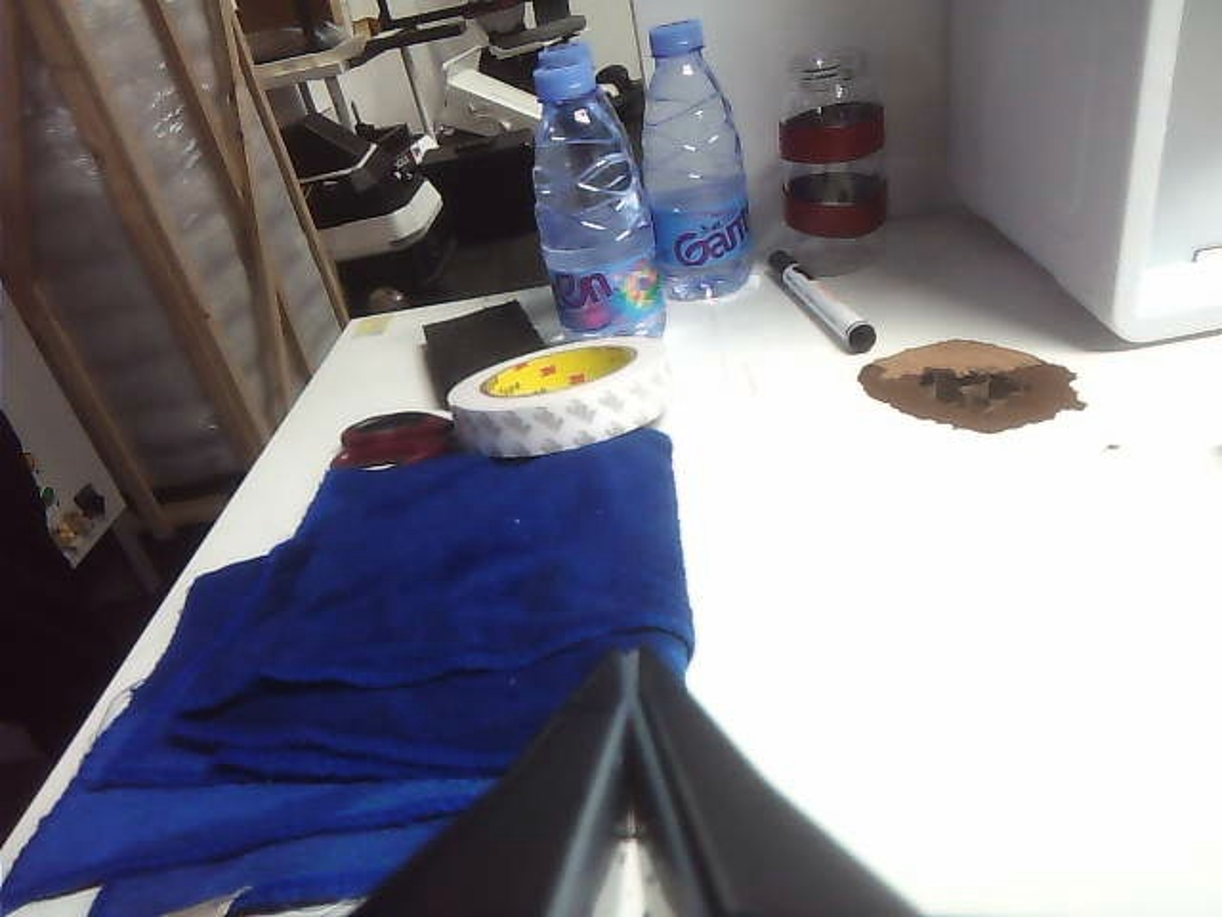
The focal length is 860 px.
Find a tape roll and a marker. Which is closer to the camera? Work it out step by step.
Tape roll: pixel (566, 396), depth ≈ 41.6 cm
Marker: pixel (854, 333), depth ≈ 48.7 cm
Compare the depths: 41.6 < 48.7
Answer: tape roll
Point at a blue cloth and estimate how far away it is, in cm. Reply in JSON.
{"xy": [337, 698], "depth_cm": 32.9}
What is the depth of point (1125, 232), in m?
0.413
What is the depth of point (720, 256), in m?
0.573
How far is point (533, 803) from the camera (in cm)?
6.5
